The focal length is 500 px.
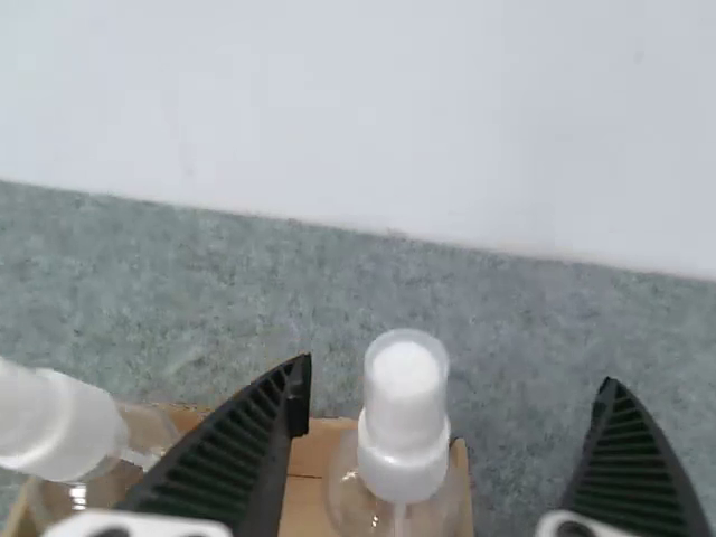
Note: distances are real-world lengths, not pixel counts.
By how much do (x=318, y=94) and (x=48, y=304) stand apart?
0.787ft

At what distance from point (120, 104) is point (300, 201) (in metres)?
0.145

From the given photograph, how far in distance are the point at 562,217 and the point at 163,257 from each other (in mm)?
310

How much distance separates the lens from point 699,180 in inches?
13.50

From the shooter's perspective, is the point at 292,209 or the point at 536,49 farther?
the point at 292,209

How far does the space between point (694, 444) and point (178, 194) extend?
15.83 inches

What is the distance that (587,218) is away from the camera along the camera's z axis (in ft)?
1.271

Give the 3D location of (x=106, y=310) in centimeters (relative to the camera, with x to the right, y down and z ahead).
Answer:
(-18.4, 2.9, 35.7)

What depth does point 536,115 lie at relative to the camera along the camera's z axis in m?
0.329

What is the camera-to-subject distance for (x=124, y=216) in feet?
1.360

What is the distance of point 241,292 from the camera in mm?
374

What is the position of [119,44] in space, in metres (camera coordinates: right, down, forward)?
(-0.159, -0.144, 0.323)

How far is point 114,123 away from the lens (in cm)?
37.4

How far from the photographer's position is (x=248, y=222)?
41.7cm

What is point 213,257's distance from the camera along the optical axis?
394 mm

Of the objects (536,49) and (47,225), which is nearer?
(536,49)

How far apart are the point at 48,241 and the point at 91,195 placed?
0.052 meters

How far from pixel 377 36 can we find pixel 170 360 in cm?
24.4

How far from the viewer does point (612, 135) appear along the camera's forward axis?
331 mm

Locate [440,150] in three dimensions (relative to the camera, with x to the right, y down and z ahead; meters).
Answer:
(0.052, -0.085, 0.361)
